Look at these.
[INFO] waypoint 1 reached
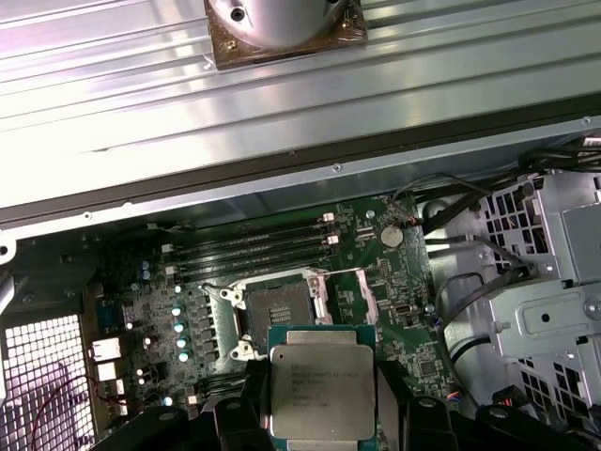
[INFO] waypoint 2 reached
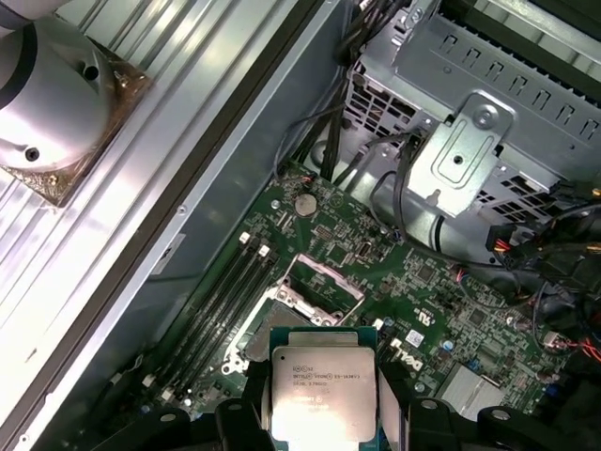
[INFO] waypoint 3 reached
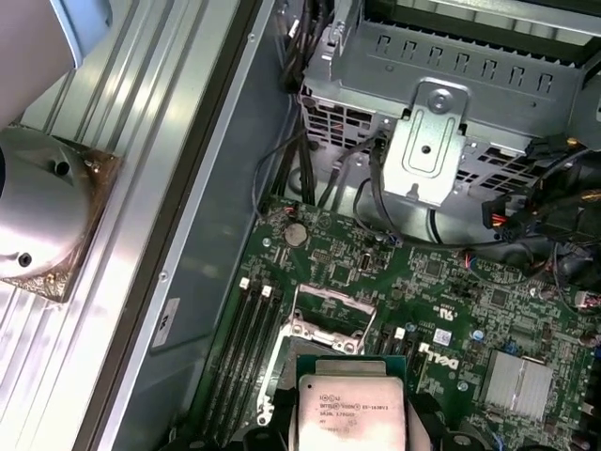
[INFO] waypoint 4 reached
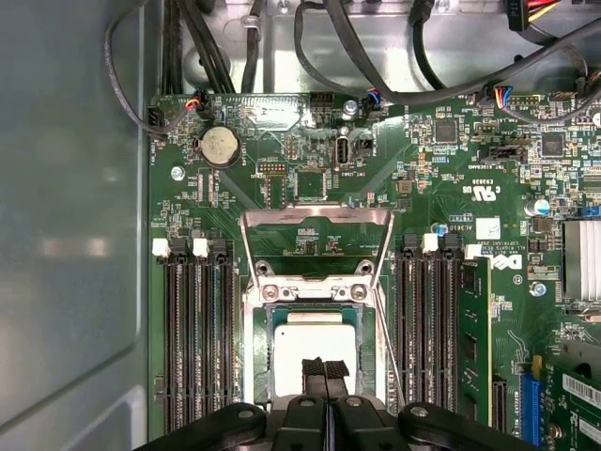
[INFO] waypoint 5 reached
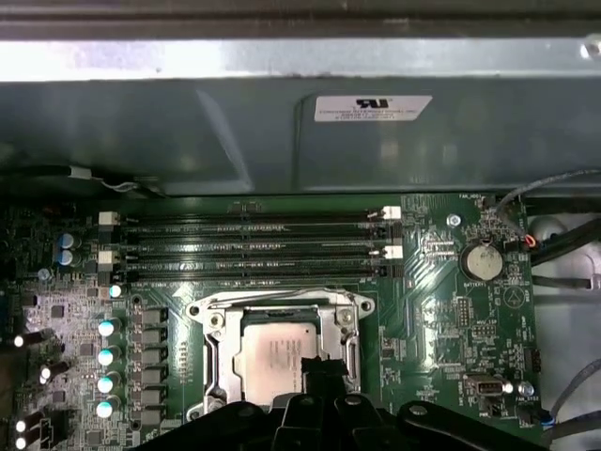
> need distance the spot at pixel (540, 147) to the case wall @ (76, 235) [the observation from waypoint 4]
231 mm
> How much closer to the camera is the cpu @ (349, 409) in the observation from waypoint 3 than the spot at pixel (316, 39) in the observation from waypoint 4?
92 mm
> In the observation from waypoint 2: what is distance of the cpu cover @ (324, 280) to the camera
332 mm
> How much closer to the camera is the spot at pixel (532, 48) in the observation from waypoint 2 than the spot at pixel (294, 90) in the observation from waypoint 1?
122 mm
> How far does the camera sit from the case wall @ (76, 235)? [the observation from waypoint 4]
144 mm
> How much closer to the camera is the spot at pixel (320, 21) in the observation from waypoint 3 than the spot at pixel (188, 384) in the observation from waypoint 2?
136 mm
